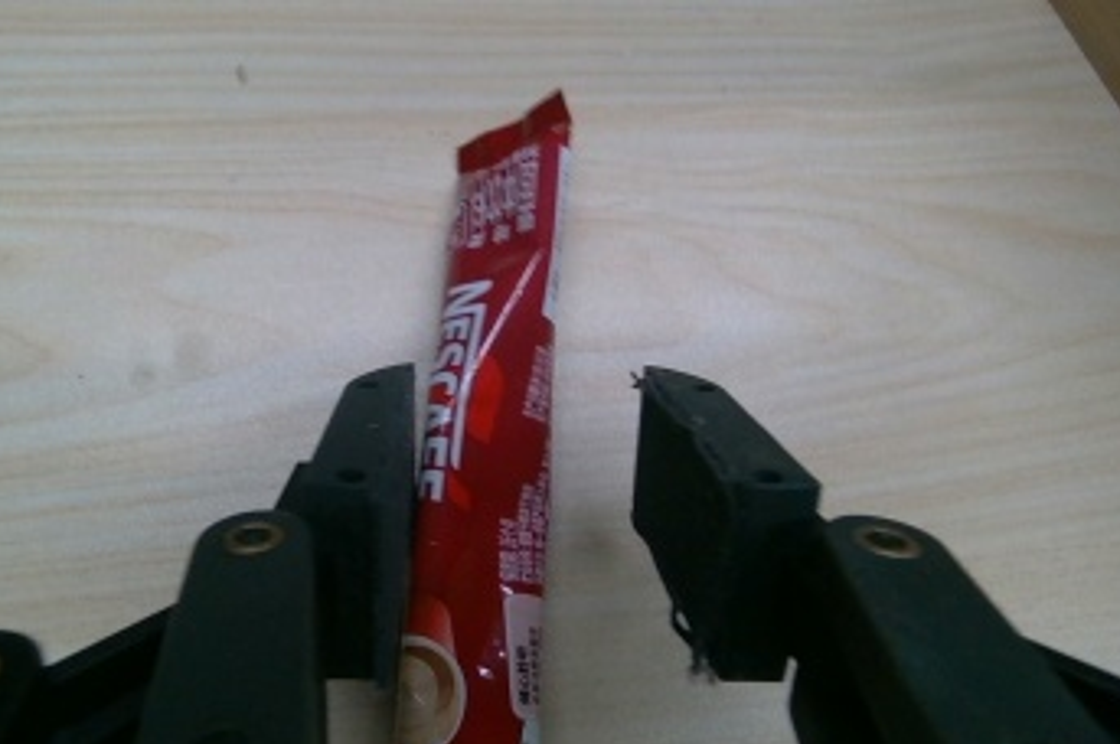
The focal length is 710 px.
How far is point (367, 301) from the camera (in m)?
0.131
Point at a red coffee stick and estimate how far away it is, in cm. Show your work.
Location: (471, 641)
Edges: (425, 435), (546, 441)
Size in pixels = √((546 - 425)² + (441 - 435)²) = 121 px
Physical size ≈ 1.6 cm
Depth = focal length × physical size / size in pixels = 710 × 1.6 / 121 = 9.4 cm
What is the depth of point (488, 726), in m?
0.089
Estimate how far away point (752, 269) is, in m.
0.139
